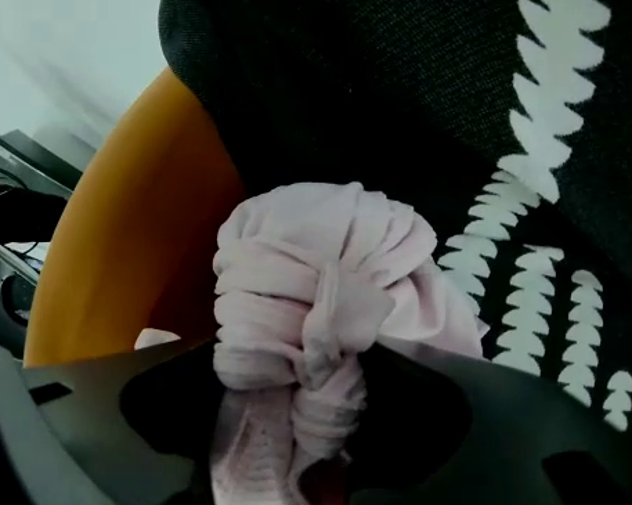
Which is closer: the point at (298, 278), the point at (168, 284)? The point at (298, 278)
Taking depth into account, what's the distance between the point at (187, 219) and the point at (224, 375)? About 119 millimeters
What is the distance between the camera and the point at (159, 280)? About 137 millimeters
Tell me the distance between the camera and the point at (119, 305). About 117 millimeters
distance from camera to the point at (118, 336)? About 121 millimeters
